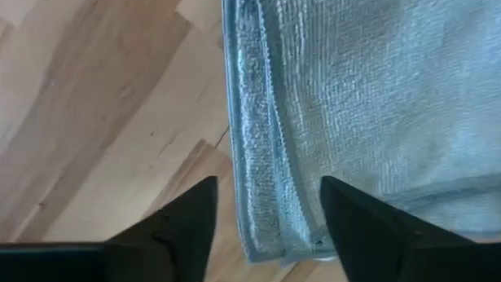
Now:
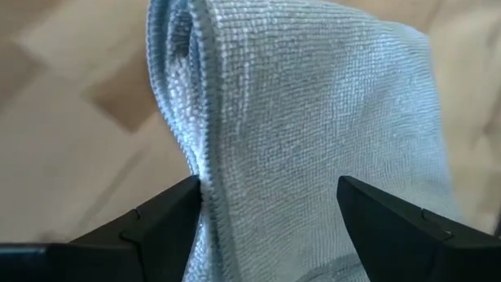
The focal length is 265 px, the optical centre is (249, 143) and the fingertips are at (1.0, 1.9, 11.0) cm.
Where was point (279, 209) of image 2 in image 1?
[343, 137]
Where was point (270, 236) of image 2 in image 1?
[333, 160]
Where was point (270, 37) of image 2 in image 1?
out of view
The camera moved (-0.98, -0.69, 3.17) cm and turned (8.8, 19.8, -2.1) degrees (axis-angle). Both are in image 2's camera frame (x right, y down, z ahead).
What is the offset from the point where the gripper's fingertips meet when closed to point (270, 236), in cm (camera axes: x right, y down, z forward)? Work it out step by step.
Same point in image 1: (333, 160)
Lens distortion: small
Corrected for the turn = (333, 160) rotated by (-8.8, -19.8, 2.1) degrees = (238, 202)
Disparity in y = 202 - 236 = -34 px
Pixels from centre = 202 - 143 = 59 px
Depth = (focal length * move down - pixels from centre * move ahead) / disparity = (265 * (-0.69) - 59 * 3.17) / (-34) = (-182.85 - 187.03) / (-34) = -369.88 / (-34) = 10.9 cm
Right of the camera = (x - centre x) * depth / focal length = (270 - 249) * 10.9 / 265 = 0.9 cm
Down from the camera = (y - centre y) * depth / focal length = (236 - 143) * 10.9 / 265 = 3.8 cm
From the fingertips = (right, down, depth) - fingertips = (0.9, 3.8, 10.9) - (1.0, 1.9, 11.0) = (-0.1, 1.9, -0.1) cm
Between the fingers? no
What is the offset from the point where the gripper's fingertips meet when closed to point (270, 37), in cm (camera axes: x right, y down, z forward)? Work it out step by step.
Same point in image 1: out of view, so can't triangulate
Depth by eye ~ 9.8 cm
Right of the camera = (x - centre x) * depth / focal length = (270 - 249) * 9.8 / 265 = 0.8 cm
Down from the camera = (y - centre y) * depth / focal length = (37 - 143) * 9.8 / 265 = -3.9 cm
From the fingertips = (right, down, depth) - fingertips = (0.8, -3.9, 9.8) - (1.0, 1.9, 11.0) = (-0.2, -5.8, -1.2) cm
Between the fingers? no
